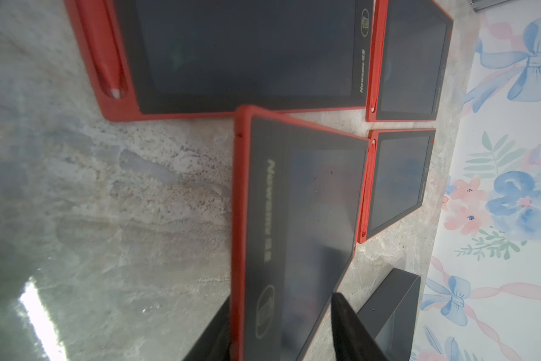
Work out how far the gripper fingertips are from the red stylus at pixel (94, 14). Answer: It's 14.6 cm.
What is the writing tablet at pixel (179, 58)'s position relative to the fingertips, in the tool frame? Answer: Travel 5.8 cm to the left, 9.6 cm up and 6.4 cm forward.
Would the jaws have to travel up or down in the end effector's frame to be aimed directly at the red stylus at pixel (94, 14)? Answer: For pointing at the red stylus at pixel (94, 14), the required vertical shift in the gripper frame is up.
